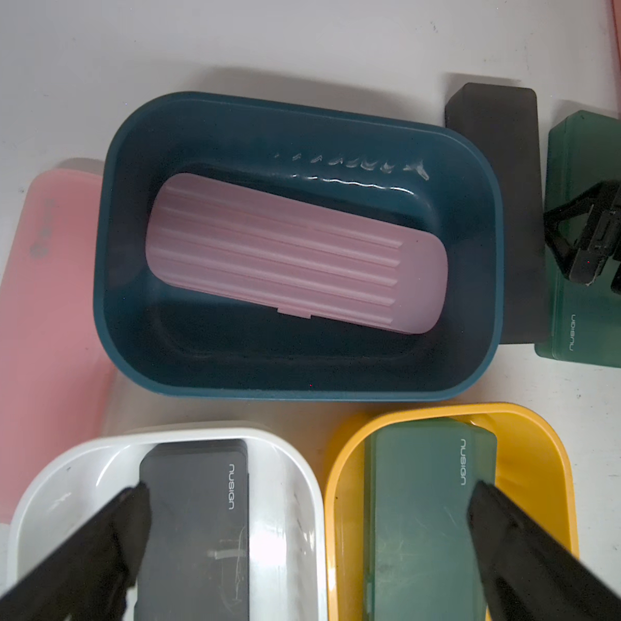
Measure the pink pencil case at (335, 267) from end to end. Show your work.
Real size ~ 21.7 cm
Edges: (149, 221), (444, 294)
Apparent size = sqrt((444 - 149)**2 + (294 - 221)**2) = 304 px
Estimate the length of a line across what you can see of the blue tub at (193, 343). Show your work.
Real size ~ 24.4 cm
Edges: (97, 240), (502, 259)
Apparent size = sqrt((502 - 97)**2 + (259 - 240)**2) = 405 px
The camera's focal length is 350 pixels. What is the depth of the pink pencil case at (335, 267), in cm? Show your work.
Depth = focal length * real size / apparent size = 350 * 21.7 / 304 = 25.0 cm
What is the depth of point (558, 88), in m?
0.323
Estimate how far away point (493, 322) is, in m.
0.223
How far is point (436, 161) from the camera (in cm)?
24.6
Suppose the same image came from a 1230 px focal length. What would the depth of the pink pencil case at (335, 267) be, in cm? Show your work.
Depth = focal length * real size / apparent size = 1230 * 21.7 / 304 = 87.8 cm
